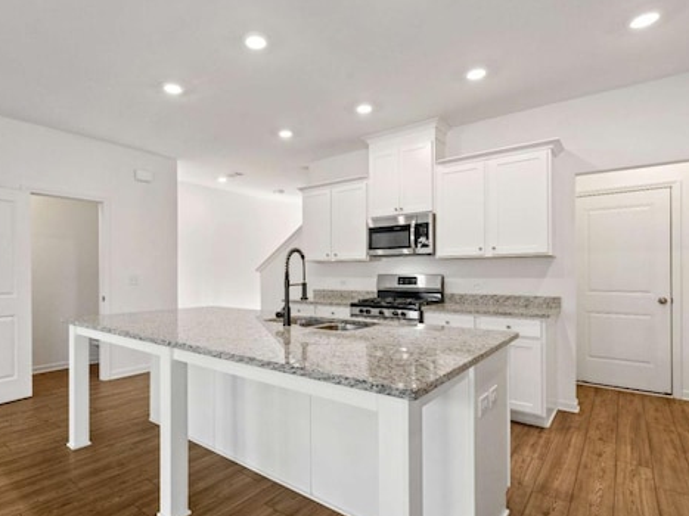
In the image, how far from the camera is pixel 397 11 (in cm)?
238

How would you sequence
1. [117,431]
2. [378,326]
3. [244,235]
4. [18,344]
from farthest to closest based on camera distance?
[244,235] > [18,344] > [117,431] > [378,326]

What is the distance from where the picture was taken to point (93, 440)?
8.92ft

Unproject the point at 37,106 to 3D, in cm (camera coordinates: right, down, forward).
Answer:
(-266, -130, 340)

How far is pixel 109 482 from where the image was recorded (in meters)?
2.18

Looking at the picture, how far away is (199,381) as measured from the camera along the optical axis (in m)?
2.66

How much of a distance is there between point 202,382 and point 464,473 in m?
1.74

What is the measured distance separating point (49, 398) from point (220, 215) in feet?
13.5

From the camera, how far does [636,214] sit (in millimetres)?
4398

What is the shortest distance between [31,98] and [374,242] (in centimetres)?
332

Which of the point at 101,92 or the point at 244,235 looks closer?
the point at 101,92

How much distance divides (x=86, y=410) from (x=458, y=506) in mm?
2411

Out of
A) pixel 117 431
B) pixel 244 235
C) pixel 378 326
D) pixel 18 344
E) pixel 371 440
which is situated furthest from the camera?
pixel 244 235

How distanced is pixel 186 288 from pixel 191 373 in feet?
13.6

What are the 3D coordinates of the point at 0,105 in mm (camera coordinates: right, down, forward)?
(-2939, -1301, 3334)

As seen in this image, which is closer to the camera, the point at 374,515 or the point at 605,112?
the point at 374,515

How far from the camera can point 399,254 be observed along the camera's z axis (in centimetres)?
425

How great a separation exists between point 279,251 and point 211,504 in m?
3.86

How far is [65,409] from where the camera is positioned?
3338mm

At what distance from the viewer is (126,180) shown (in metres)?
4.59

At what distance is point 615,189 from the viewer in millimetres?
4482

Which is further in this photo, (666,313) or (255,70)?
(666,313)

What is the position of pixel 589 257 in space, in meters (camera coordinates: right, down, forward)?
(2.53, 0.01, 4.57)
